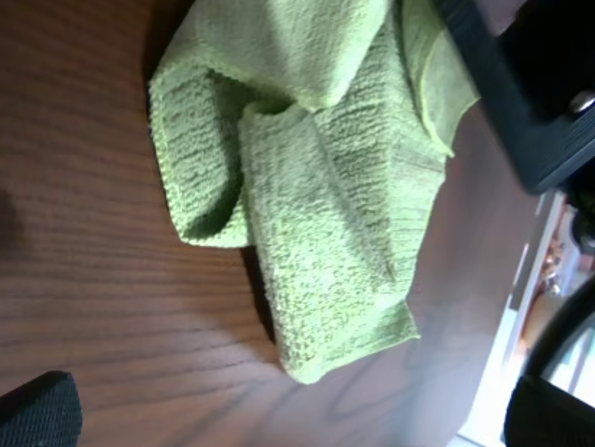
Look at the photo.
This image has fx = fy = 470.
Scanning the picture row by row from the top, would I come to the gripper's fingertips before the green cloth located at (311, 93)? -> no
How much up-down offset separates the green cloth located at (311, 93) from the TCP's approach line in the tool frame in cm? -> 4.5 centimeters up
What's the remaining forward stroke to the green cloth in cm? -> 9.0 centimeters
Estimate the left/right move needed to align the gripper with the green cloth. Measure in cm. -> 0.8 centimeters right
